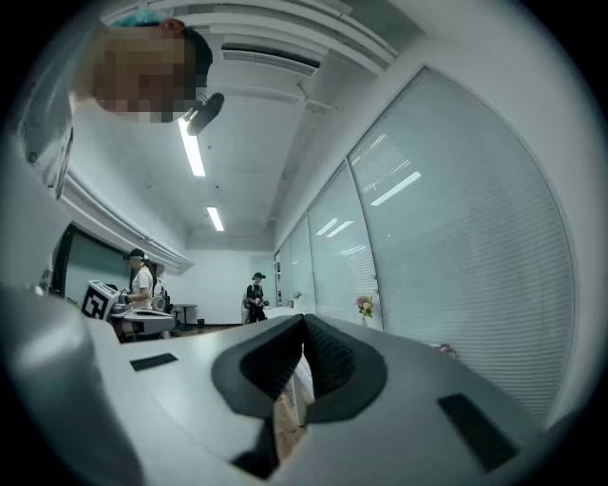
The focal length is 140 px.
Let me know the depth of pixel (213, 363).
A. 2 inches B. 9 inches C. 4 inches
-> A
how far is pixel (367, 170) from pixel (363, 169) in real life
A. 7 inches B. 3 inches C. 5 inches D. 2 inches
-> D
Tell me how far into the scene pixel (196, 281) sits, measured from the camera.
A. 104 inches B. 155 inches
-> B
Please report the distance between the lens and pixel (276, 278).
A. 134 inches B. 189 inches
-> B
closest to cam between pixel (314, 145) and pixel (363, 169)?
A. pixel (314, 145) B. pixel (363, 169)
-> B
Estimate how far from the lens pixel (367, 170) is.
A. 44 inches B. 161 inches C. 68 inches D. 104 inches
-> A
is pixel (424, 186) closer than 50 inches to the camera
A. No B. Yes
-> B
